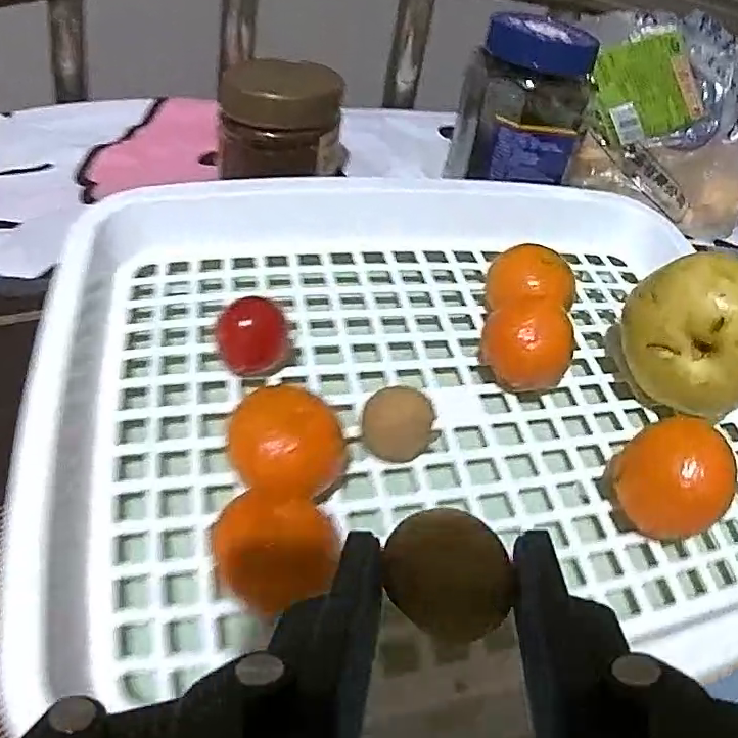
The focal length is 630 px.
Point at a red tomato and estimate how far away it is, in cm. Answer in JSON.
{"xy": [251, 332], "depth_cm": 22.0}
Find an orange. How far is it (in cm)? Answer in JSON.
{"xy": [672, 479], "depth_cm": 19.8}
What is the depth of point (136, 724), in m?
0.068
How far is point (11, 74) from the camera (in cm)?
37.4
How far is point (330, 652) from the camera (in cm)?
8.3
